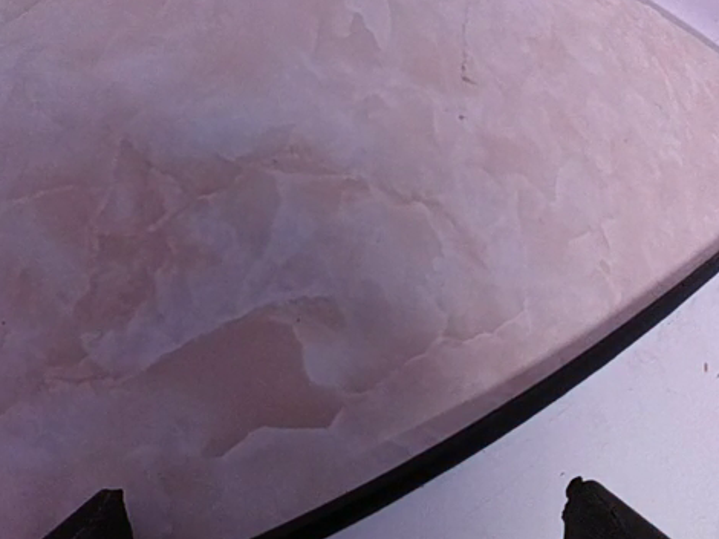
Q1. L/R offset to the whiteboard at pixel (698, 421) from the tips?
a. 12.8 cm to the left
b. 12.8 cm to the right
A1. b.

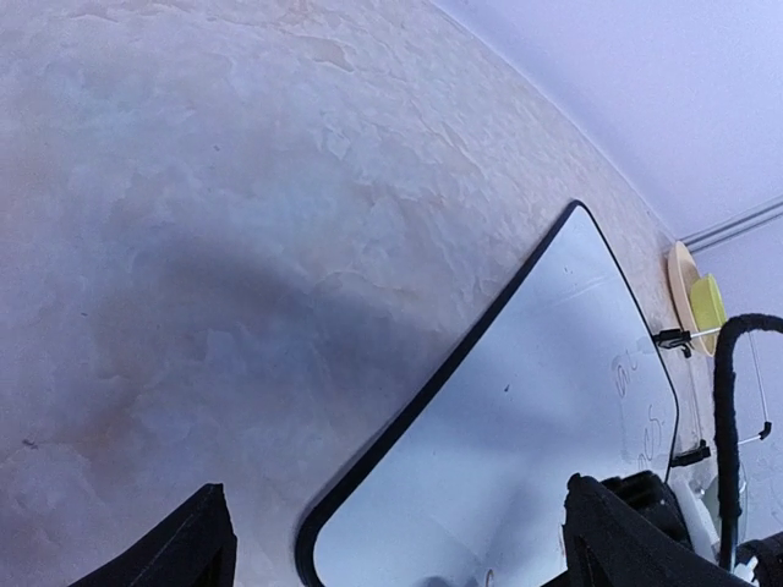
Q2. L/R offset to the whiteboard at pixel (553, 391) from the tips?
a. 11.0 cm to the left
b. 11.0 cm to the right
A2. b.

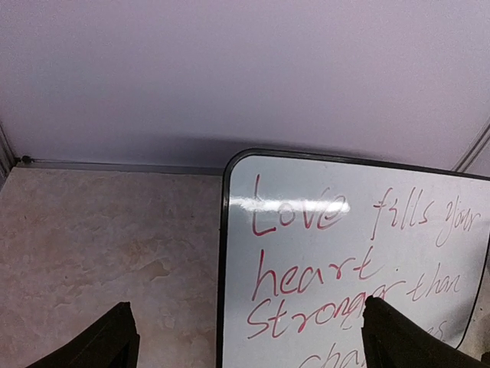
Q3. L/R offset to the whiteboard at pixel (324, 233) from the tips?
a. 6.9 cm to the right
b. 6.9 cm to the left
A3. a.

